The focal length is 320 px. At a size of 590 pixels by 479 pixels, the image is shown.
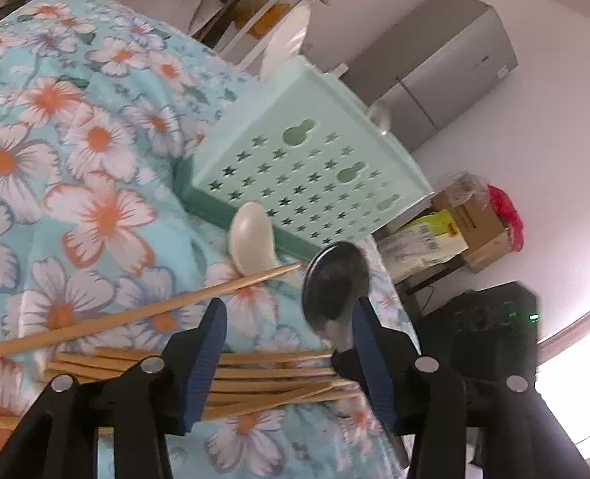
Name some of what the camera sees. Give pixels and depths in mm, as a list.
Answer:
- white spoon (249,235): 232 mm
- mint green star-holed basket (315,168): 238 mm
- green light (535,318): 186 mm
- grey fridge (443,64): 1692 mm
- single chopstick (142,314): 157 mm
- floral tablecloth (30,187): 127 mm

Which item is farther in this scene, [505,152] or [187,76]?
[505,152]

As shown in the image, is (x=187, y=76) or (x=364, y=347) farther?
(x=187, y=76)

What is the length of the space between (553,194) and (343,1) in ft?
6.357

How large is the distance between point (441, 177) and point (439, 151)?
231 mm

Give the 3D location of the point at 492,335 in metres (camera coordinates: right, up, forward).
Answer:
(0.153, -0.076, 0.203)

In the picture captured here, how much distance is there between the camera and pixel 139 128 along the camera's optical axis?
0.707ft

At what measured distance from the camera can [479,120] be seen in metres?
1.976

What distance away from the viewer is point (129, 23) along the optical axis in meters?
0.274

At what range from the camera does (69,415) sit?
0.050 metres

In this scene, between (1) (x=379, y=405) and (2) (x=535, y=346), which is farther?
(2) (x=535, y=346)

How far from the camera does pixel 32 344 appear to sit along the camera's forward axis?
0.101 metres

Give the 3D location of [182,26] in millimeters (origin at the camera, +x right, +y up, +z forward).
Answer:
(-533, 1015, 1195)

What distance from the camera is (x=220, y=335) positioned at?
0.346 ft

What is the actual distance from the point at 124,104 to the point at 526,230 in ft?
6.786

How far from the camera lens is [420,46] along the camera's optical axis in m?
1.729

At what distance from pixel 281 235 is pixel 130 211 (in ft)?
0.473

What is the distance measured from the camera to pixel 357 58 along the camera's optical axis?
84.65 inches
